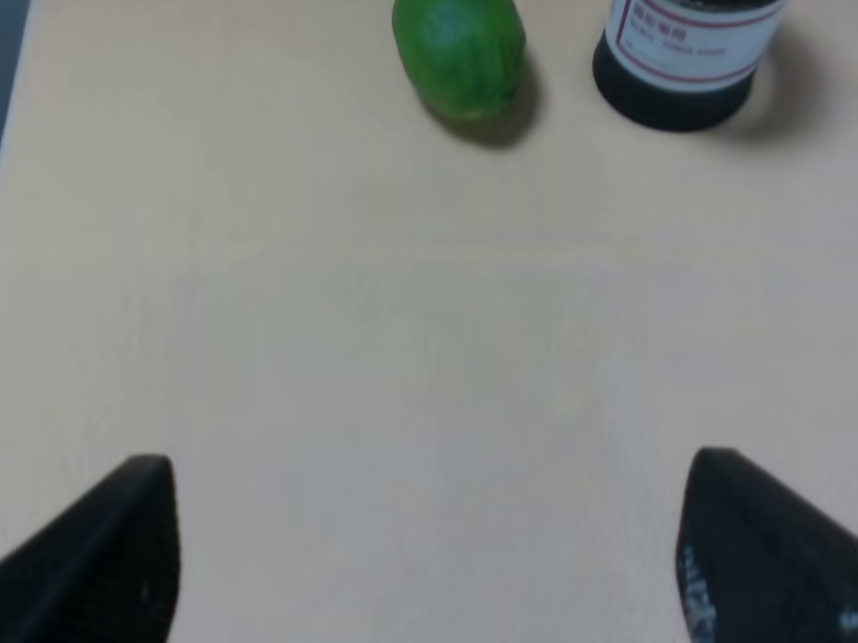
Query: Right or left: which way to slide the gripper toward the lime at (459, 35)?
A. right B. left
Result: A.
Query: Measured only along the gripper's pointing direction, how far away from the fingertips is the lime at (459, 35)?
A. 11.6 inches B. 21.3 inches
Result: A.
